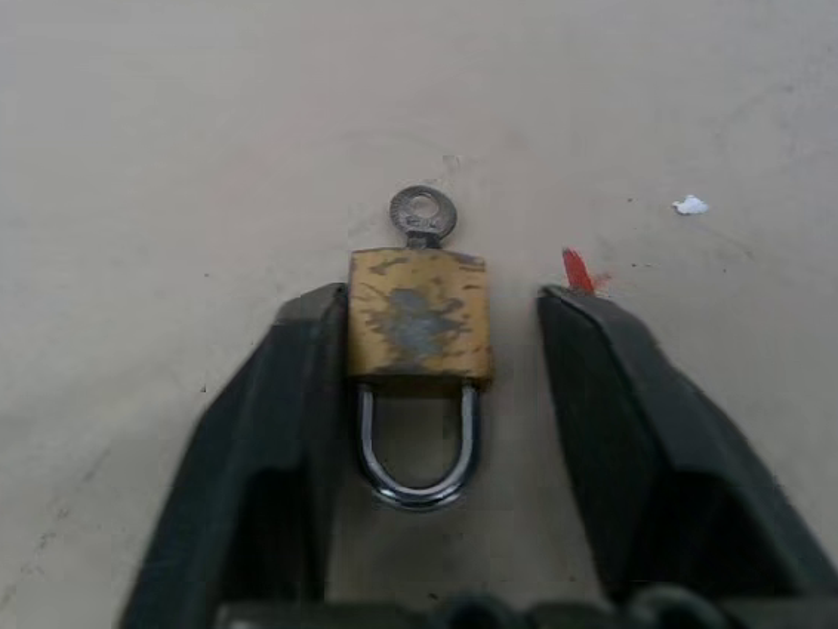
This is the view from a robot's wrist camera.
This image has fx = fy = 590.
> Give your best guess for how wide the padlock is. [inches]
0.9
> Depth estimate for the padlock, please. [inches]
3.9
